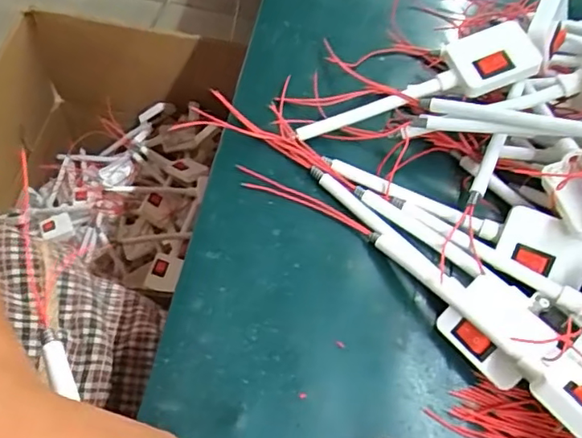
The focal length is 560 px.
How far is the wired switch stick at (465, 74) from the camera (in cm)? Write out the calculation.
Opposite edges: (296, 133), (534, 44)
Physical span: about 15.8 cm
Apparent span = sqrt((534 - 296)^2 + (133 - 44)^2) = 254 px
Distance = focal length * physical span / apparent span = 560 * 15.8 / 254 = 34.8 cm
